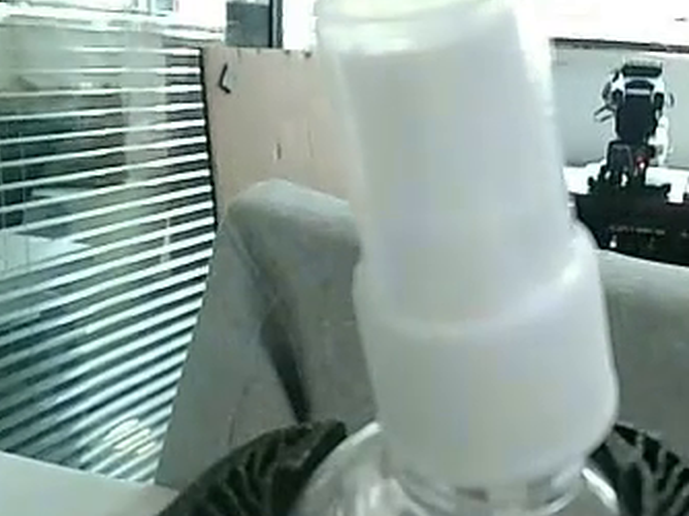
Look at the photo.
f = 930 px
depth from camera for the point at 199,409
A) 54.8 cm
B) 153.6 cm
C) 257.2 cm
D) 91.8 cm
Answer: A
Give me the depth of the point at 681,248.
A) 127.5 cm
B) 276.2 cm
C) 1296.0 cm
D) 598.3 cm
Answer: A
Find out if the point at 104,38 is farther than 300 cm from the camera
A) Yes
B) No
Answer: B
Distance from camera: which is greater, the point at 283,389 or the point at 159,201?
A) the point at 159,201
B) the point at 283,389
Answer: A
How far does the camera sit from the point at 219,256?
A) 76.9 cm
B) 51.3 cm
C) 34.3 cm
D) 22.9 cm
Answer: B
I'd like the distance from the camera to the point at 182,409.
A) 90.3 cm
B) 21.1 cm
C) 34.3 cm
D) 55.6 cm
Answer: D
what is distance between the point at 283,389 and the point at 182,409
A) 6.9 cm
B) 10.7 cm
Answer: A
